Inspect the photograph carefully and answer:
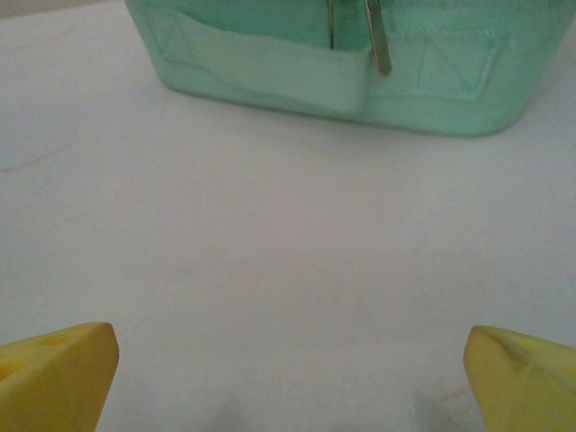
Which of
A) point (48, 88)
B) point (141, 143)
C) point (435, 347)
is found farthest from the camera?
point (48, 88)

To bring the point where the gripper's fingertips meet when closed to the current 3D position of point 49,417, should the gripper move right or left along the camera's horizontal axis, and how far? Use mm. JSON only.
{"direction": "left", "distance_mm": 49}

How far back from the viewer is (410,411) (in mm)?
123

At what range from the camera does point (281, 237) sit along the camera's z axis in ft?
0.562

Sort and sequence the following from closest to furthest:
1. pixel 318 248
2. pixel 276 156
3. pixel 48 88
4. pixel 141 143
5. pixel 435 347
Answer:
pixel 435 347
pixel 318 248
pixel 276 156
pixel 141 143
pixel 48 88

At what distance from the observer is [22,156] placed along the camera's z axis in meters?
0.236

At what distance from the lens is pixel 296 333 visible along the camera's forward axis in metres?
0.145

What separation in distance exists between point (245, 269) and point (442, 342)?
87 mm

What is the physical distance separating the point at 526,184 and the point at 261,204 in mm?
130

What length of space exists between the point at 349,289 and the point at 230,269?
0.181 feet

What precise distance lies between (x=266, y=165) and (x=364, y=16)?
8.7cm

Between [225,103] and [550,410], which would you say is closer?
[550,410]

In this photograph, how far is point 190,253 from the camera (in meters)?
0.174

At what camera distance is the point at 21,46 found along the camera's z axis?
1.085 feet

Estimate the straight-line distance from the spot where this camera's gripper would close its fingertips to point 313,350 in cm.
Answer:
5.1

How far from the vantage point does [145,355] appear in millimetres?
148

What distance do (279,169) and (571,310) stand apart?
0.470ft

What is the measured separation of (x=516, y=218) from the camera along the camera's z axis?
16.0 centimetres

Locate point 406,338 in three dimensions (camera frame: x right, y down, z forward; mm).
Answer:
(47, 48, 137)

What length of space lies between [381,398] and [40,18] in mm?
457

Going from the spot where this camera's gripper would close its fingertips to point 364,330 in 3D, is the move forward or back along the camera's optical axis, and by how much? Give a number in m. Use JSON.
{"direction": "forward", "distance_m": 0.047}

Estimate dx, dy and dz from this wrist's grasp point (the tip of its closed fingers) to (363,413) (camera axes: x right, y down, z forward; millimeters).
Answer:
(26, 37, 31)

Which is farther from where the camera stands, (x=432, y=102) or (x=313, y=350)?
(x=432, y=102)

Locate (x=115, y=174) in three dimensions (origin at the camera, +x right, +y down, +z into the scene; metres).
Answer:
(-0.103, -0.025, 0.213)

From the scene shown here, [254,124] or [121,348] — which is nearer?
[121,348]

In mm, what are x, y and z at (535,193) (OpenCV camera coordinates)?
(118, -11, 166)

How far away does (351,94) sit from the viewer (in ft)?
0.570
